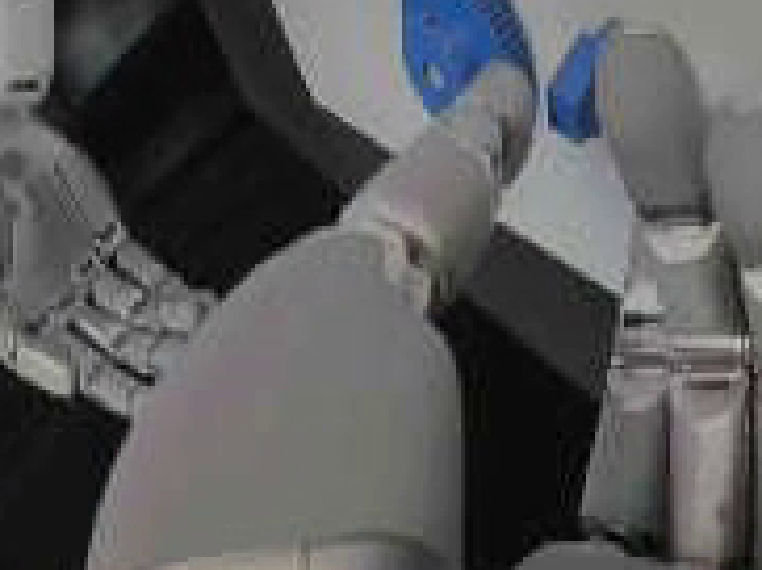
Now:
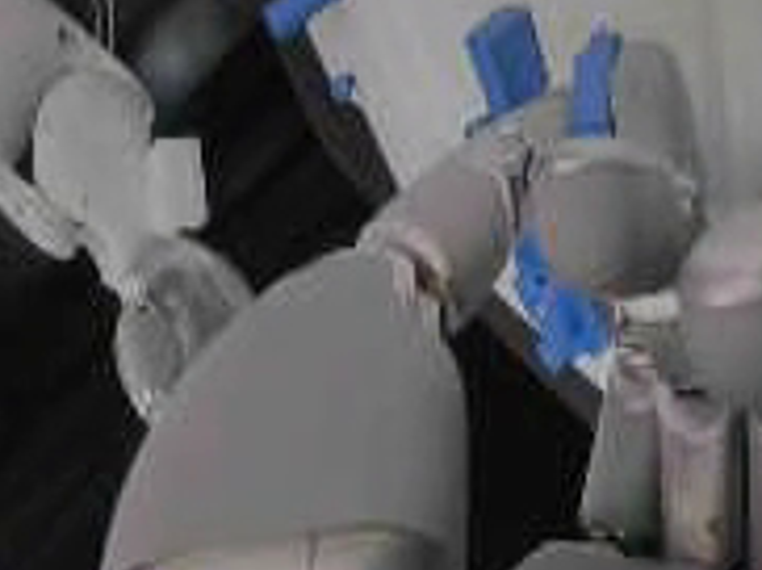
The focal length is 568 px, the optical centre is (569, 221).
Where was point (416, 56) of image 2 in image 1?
out of view
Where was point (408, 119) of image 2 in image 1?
out of view
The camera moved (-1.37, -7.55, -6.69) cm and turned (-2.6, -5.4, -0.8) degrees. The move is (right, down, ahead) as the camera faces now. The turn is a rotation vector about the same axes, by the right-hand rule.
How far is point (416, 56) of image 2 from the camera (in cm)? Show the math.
Match in image 1: out of view, so can't triangulate
Depth by eye ≈ 25.3 cm
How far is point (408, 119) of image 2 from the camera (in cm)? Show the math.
Match in image 1: out of view, so can't triangulate
Depth by eye ≈ 31.2 cm
